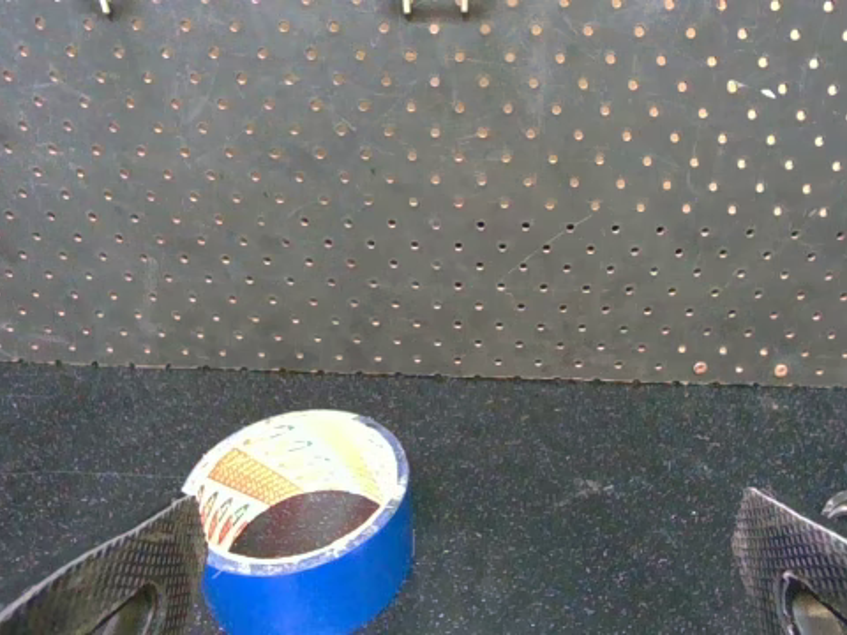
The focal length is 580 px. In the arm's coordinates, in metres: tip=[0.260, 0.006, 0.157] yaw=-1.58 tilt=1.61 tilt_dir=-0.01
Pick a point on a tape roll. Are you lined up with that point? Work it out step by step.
Tape roll: at (300, 519)
Spot straight below the gripper: below the picture
Offset right in the picture ≈ -0.088 m
Offset up in the picture ≈ 0.110 m
Picture right, in the arm's axes = (cos(yaw), sin(yaw)) = (cos(-1.58), sin(-1.58)) = (-0.009, -1.000)
Picture up, in the arm's axes = (-sin(yaw), cos(yaw)) = (1.000, -0.009)
Move = offset right × picture right + offset up × picture up = -0.088 × (-0.009, -1.000) + 0.110 × (1.000, -0.009) = (0.111, 0.087) m
Goal = tip + move = (0.260, 0.006) + (0.111, 0.087) = (0.371, 0.093) m
Length of the move = √(0.111² + 0.087²) = 0.141 m
Lined up (within 0.02 m)? 0.141 ≥ 0.02, so no
